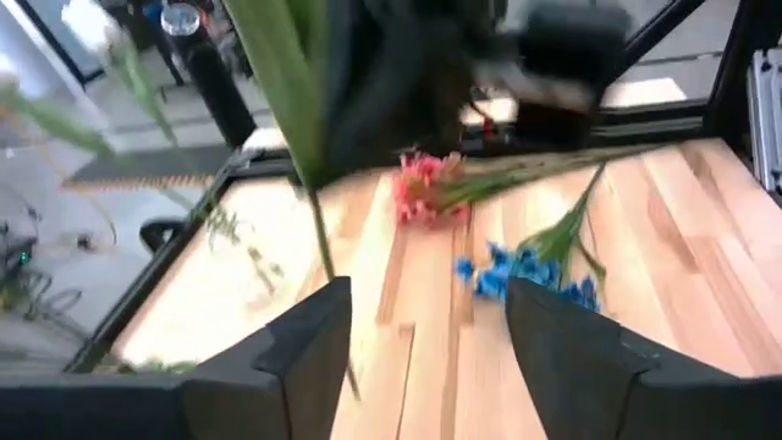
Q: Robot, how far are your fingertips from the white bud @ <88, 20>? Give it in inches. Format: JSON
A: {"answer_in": 16.2}
